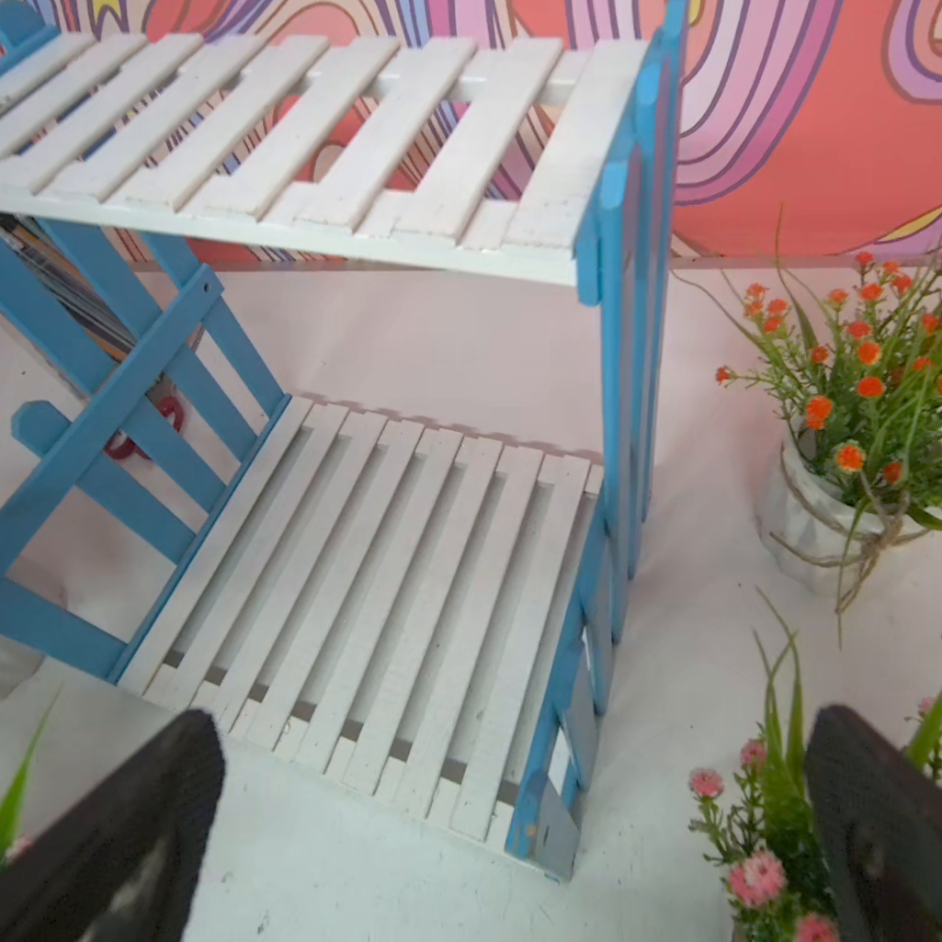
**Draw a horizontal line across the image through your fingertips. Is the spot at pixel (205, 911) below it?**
yes

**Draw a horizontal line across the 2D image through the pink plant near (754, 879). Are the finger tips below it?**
no

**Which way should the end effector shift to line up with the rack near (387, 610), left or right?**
left

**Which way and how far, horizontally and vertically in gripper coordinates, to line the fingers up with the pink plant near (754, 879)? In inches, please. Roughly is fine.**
right: 3; down: 4

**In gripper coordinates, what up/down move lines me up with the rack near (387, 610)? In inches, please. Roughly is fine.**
down: 8

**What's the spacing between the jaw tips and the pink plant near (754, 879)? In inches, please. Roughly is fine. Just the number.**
5

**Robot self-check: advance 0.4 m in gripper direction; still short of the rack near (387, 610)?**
no

